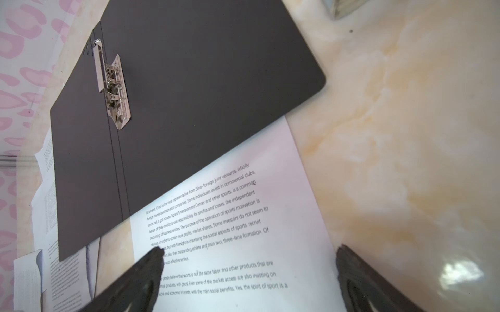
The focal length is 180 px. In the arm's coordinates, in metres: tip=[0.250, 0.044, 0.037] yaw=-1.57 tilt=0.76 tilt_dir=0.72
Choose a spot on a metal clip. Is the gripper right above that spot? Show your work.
Metal clip: pixel (105, 76)
Spot straight below the gripper: (268, 239)
Error right in the image ≈ -0.202 m
Error up in the image ≈ 0.151 m
Image right, in the arm's axes = (cos(yaw), sin(yaw)) = (cos(-1.57), sin(-1.57)) = (0.001, -1.000)
Image up, in the arm's axes = (-sin(yaw), cos(yaw)) = (1.000, 0.001)
Move = error right × image right + error up × image up = -0.202 × (0.001, -1.000) + 0.151 × (1.000, 0.001) = (0.151, 0.202) m
Target = tip + move = (0.250, 0.044) + (0.151, 0.202) = (0.401, 0.246) m
Distance to move = √(0.151² + 0.202²) = 0.252 m
Lined up (within 0.02 m)? 0.252 ≥ 0.02, so no
